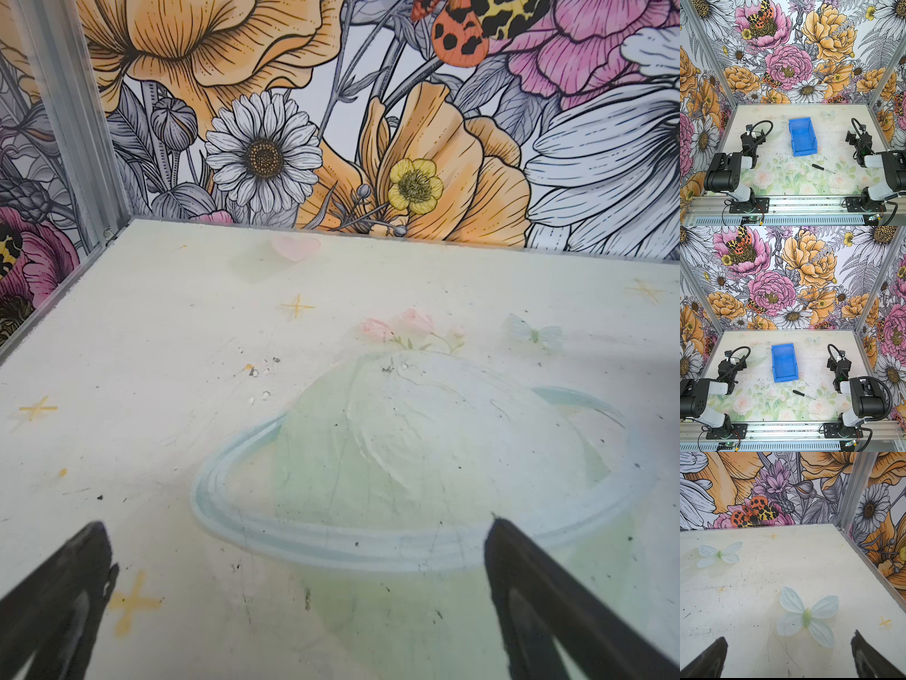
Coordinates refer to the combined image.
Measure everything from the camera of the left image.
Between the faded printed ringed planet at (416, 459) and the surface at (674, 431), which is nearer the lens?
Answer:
faded printed ringed planet at (416, 459)
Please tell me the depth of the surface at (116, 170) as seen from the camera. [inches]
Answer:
16.4
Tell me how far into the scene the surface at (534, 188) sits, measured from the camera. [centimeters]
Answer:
42.6
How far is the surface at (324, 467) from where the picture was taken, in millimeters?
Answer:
226
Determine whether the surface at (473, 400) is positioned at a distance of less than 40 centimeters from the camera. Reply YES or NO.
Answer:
YES
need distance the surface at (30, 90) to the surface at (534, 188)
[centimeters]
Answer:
50.7
